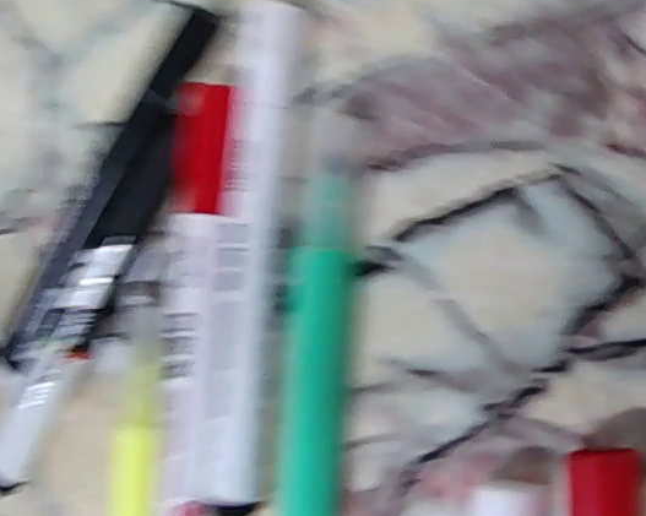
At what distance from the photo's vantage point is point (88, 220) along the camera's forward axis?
0.253 m

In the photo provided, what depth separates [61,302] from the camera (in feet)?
0.828

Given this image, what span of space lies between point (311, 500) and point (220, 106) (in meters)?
0.111

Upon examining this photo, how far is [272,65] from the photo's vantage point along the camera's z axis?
0.225 meters

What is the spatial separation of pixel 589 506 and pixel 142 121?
0.169 metres

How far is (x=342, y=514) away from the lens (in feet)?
0.682

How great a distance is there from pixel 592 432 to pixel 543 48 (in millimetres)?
96

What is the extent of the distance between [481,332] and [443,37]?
0.079 m

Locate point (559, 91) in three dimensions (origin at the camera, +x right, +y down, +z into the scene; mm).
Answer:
(58, -41, 196)

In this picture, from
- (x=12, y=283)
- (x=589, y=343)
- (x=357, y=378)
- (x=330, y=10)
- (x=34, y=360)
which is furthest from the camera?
(x=12, y=283)

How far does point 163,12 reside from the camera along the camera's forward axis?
270 mm

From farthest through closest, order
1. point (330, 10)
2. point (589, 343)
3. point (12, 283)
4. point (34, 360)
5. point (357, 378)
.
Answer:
point (12, 283) → point (34, 360) → point (330, 10) → point (357, 378) → point (589, 343)

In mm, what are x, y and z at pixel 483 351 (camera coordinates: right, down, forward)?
(38, 23, 196)

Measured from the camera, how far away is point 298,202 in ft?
0.744

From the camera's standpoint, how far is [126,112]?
252mm

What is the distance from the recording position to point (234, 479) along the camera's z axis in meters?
0.211

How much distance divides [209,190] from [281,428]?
68 mm

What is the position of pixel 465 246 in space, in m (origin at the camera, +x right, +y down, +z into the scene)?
(0.035, -0.003, 0.203)

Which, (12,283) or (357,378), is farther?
(12,283)

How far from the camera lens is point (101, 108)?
27.9cm

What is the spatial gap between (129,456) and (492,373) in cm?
10.8

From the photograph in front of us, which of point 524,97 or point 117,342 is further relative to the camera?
point 117,342

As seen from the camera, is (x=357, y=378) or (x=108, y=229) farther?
(x=108, y=229)
